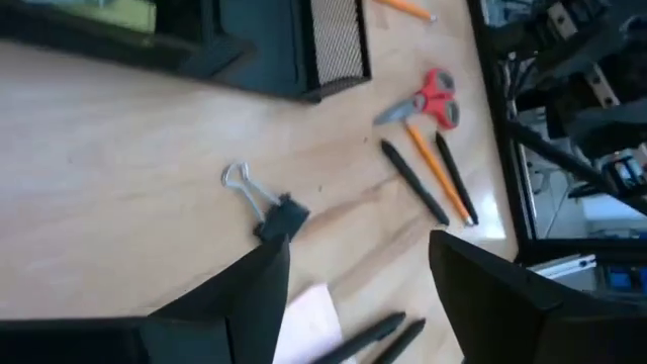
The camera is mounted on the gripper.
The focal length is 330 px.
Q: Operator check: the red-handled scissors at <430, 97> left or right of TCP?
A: Right.
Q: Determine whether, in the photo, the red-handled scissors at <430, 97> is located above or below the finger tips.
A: Above.
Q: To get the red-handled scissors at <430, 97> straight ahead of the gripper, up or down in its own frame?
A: Up.
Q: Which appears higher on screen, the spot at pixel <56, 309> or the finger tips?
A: The finger tips.
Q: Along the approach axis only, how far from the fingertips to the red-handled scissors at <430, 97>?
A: 27.2 centimeters.
